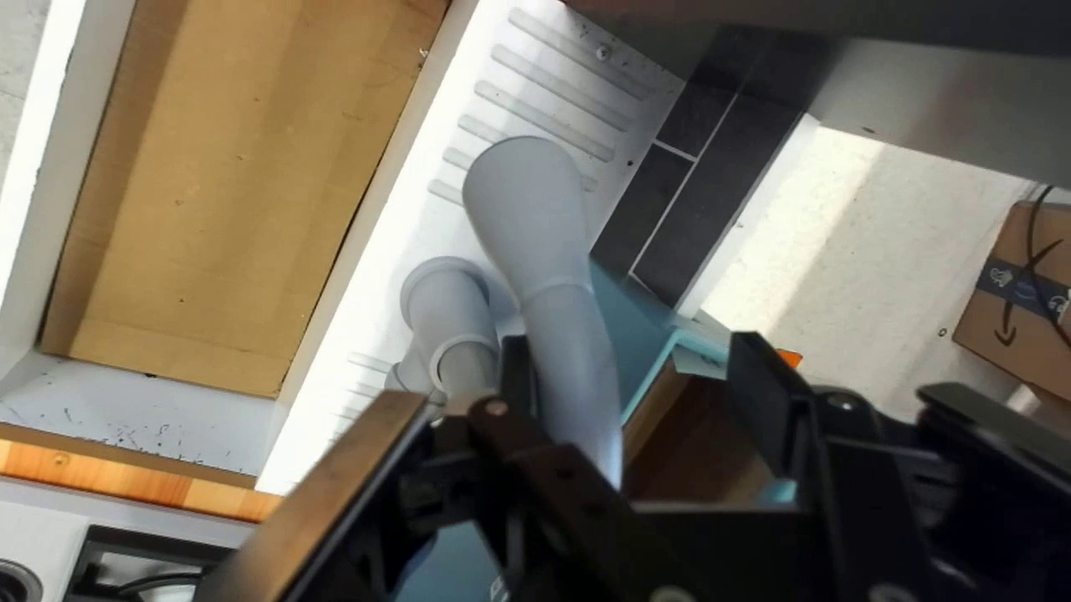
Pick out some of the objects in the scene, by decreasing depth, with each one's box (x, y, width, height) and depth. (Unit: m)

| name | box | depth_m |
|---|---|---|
| cardboard box | [953, 202, 118, 198] | 1.208 |
| cardboard box | [39, 0, 409, 397] | 0.375 |
| grey plastic pipe | [401, 257, 98, 143] | 0.312 |
| cardboard box | [623, 348, 151, 158] | 0.270 |
| light blue box | [592, 263, 139, 162] | 0.209 |

